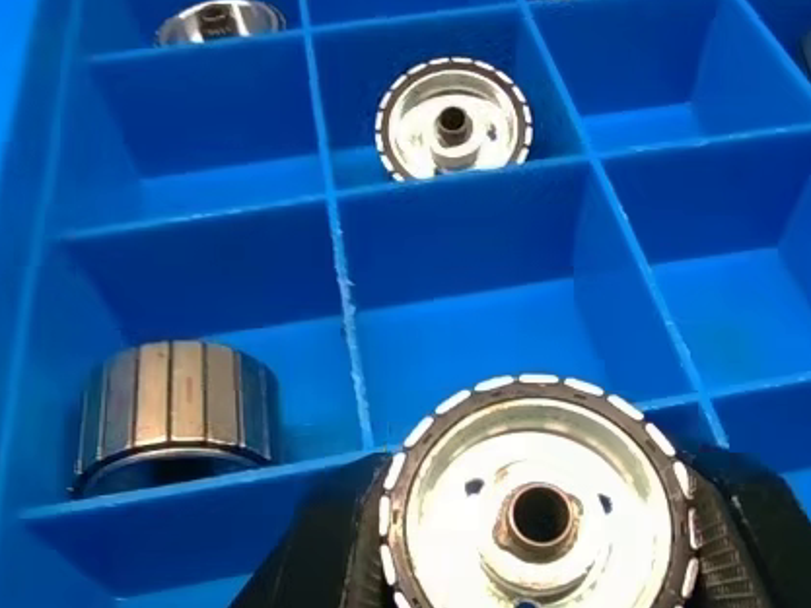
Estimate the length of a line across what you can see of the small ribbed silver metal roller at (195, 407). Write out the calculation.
Actual span ≈ 3.1 cm
Edges: (83, 424), (277, 396)
Apparent span = √((277 − 83)² + (424 − 396)²) = 196 px
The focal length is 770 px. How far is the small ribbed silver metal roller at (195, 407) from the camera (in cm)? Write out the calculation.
Distance = focal length × actual span ÷ apparent span = 770 × 3.1 ÷ 196 = 12.2 cm
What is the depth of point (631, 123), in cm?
20.6
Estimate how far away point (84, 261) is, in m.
0.142
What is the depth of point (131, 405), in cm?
12.0
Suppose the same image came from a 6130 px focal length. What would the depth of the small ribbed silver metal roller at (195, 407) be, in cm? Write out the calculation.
Distance = focal length × actual span ÷ apparent span = 6130 × 3.1 ÷ 196 = 97.0 cm
